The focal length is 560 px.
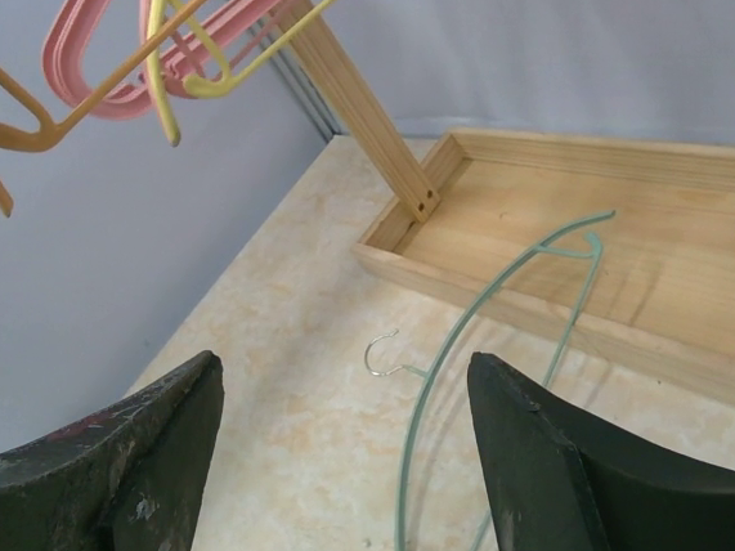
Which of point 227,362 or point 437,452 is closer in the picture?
point 437,452

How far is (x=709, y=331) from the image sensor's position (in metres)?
0.486

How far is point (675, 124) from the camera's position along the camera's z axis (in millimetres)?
657

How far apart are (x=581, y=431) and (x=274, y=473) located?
58.9cm

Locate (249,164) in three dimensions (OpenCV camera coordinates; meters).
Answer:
(-0.211, -0.198, 0.992)

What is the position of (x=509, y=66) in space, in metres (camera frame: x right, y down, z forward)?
(0.187, -0.277, 0.741)

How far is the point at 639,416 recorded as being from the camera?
1.561ft

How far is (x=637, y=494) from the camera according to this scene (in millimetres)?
63

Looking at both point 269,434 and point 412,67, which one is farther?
point 412,67

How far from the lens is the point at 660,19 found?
576 mm

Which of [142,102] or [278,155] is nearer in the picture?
[142,102]

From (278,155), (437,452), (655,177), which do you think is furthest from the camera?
(278,155)

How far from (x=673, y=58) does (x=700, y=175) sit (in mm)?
134

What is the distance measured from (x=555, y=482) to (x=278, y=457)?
593 millimetres

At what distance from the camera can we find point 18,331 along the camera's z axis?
787 millimetres

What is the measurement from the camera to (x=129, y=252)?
875 mm

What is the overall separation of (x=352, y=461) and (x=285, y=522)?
9.4 cm

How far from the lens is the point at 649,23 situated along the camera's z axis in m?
0.586

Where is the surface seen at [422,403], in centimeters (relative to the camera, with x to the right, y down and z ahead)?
(5.6, 13.0, 56.4)

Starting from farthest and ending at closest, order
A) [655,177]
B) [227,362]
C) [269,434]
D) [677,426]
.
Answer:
[227,362], [269,434], [655,177], [677,426]

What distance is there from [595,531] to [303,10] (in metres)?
0.574

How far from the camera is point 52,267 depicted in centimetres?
80.2

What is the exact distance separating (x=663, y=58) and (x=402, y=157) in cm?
30.7
